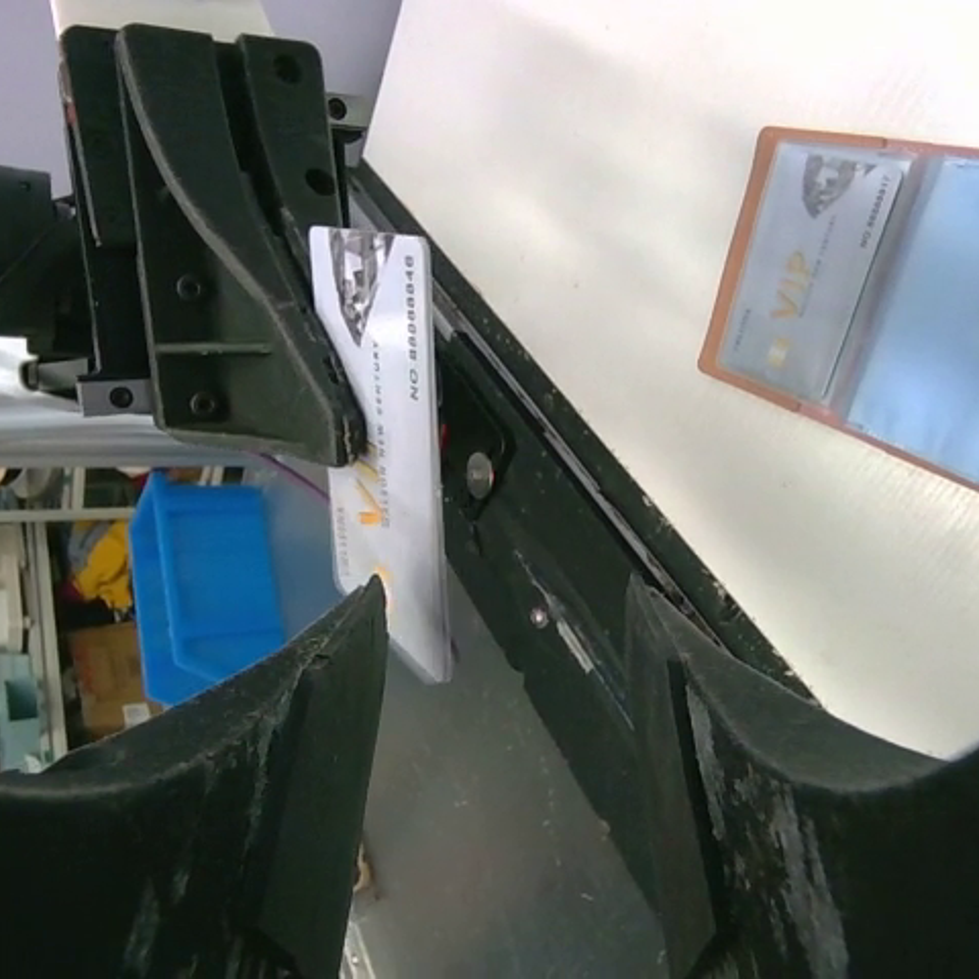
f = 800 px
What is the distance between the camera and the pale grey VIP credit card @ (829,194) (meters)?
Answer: The camera is 0.299 m from the pale grey VIP credit card @ (829,194).
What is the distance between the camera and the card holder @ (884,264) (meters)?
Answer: The camera is 0.283 m from the card holder @ (884,264).
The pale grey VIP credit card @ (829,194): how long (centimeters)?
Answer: 9.1 cm, roughly.
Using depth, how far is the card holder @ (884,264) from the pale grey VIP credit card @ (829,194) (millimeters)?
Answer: Somewhere around 38 mm.
